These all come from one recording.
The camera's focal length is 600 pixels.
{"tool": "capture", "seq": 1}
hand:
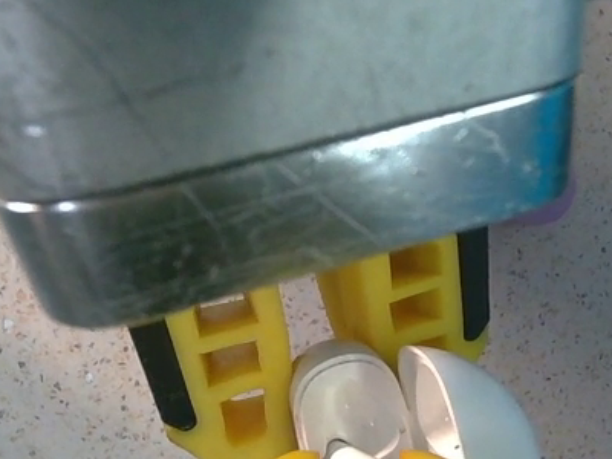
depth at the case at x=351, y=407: 0.107 m
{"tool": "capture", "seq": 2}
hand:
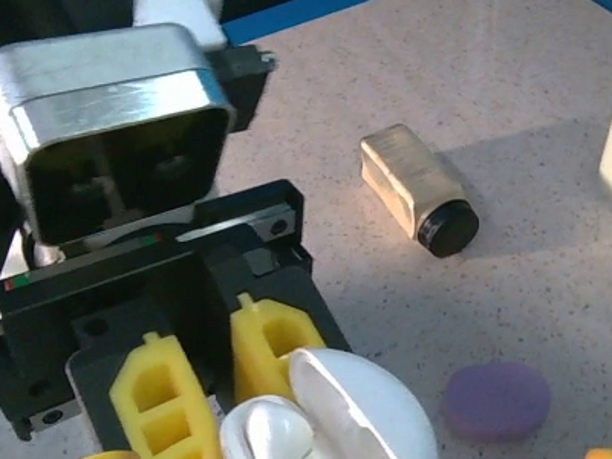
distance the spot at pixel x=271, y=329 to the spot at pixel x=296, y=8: 0.601 m
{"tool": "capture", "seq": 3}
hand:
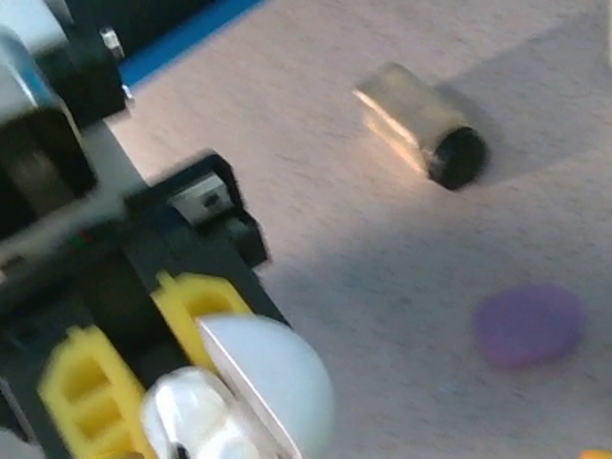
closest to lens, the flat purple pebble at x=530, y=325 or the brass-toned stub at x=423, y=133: the flat purple pebble
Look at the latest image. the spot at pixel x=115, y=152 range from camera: 0.179 m
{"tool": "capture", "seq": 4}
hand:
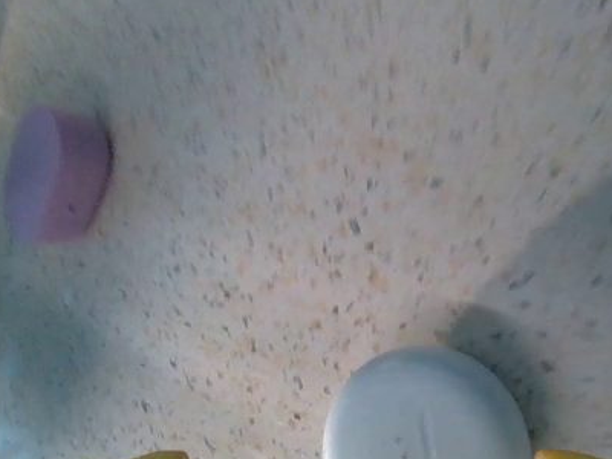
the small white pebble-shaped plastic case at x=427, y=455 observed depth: 0.127 m
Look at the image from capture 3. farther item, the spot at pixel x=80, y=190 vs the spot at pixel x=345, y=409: the spot at pixel x=345, y=409
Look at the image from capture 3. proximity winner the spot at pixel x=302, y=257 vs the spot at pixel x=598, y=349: the spot at pixel x=598, y=349
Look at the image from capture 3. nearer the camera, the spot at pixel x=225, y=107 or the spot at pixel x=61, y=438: the spot at pixel x=61, y=438
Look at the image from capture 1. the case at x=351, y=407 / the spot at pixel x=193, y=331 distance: 0.031 m
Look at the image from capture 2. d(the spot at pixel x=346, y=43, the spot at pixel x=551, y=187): 0.274 m
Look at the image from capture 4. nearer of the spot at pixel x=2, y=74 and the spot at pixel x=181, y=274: the spot at pixel x=181, y=274
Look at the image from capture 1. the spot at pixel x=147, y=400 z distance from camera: 0.278 m
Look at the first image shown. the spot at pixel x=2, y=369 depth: 0.268 m
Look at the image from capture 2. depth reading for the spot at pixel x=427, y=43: 0.605 m
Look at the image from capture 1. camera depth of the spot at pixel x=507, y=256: 0.308 m
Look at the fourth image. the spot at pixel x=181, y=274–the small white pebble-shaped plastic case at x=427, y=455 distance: 0.125 m
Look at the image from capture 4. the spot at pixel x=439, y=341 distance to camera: 0.151 m
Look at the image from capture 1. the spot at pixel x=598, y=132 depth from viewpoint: 0.317 m
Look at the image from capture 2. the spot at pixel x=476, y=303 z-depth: 0.394 m
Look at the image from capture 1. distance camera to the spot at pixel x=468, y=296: 0.118 m
